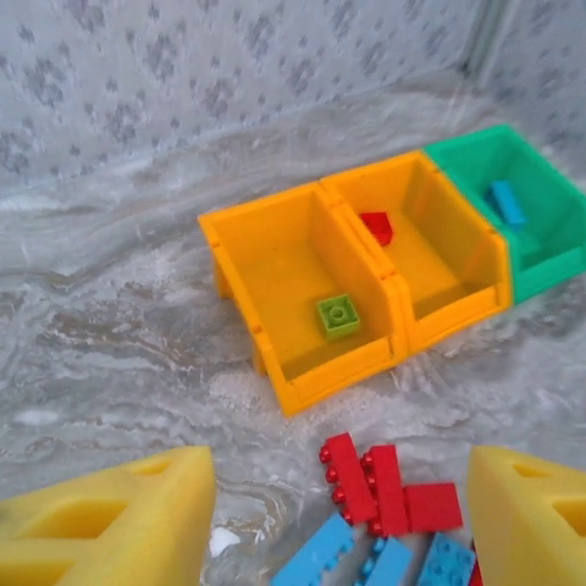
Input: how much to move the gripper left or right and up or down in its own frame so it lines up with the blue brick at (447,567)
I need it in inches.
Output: Right 3.1 inches, down 9.8 inches
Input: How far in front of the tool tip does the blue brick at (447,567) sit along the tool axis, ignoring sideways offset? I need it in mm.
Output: 153 millimetres
